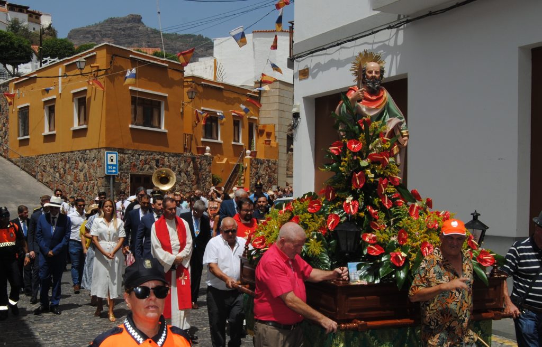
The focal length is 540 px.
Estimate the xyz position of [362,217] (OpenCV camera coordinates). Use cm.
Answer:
(85, 41, 501)

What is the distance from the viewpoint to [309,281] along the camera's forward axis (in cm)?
454

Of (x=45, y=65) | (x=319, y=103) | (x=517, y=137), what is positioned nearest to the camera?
(x=517, y=137)

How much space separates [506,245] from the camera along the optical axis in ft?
28.4

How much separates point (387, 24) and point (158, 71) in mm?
15479

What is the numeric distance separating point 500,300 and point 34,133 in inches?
1031

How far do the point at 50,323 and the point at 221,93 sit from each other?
22.4 metres

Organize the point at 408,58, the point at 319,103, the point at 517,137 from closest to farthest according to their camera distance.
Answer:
the point at 517,137
the point at 408,58
the point at 319,103

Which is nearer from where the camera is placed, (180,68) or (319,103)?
(319,103)

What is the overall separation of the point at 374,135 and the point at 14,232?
694 centimetres

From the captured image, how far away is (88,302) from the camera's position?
10.1 m

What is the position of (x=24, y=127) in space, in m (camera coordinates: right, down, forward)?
(-12.76, -2.39, 27.89)

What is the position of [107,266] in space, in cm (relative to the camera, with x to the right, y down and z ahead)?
(-275, 158, 905)

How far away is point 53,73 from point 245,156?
10.9 meters

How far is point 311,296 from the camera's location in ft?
15.3

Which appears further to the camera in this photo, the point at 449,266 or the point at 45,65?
the point at 45,65

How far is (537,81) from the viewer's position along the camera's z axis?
28.5 ft

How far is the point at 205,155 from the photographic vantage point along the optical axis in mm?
27344

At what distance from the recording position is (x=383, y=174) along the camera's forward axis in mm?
4977

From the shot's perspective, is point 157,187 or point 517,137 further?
point 157,187

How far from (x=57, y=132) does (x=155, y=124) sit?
4.68 m

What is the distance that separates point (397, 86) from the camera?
37.1 ft

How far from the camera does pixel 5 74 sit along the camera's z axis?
55500 millimetres
